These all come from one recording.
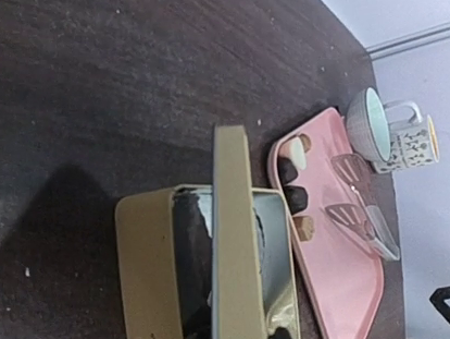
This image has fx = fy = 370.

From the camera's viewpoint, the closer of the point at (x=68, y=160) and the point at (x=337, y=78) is the point at (x=68, y=160).
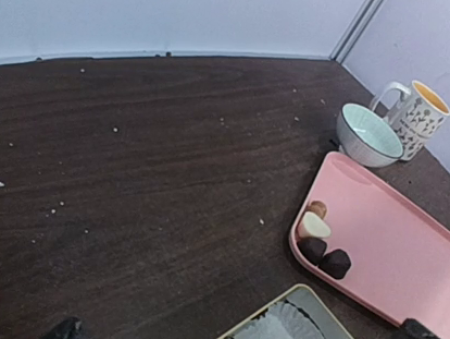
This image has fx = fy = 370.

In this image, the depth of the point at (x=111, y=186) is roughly 32.3cm.
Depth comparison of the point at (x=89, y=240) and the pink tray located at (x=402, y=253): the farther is the pink tray located at (x=402, y=253).
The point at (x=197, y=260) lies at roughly 30.7cm from the camera.
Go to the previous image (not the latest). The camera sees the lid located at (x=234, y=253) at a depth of 9.3cm.
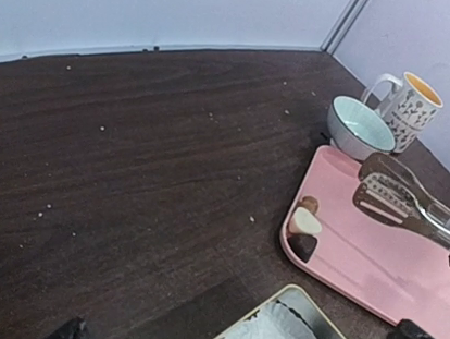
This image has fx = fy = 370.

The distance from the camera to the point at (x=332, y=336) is 25.5cm.
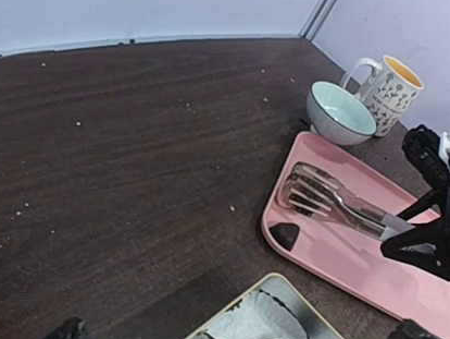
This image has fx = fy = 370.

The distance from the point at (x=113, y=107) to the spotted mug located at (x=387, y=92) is 41.5cm.
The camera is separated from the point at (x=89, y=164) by 32.6cm.
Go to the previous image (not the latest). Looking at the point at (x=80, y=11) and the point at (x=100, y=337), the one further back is the point at (x=80, y=11).
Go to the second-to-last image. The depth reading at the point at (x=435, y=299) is 38.6cm.
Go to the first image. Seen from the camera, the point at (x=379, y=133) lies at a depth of 53.7cm.
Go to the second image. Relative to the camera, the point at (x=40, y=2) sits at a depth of 36.6cm.
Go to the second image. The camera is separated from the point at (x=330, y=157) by 48.5cm.
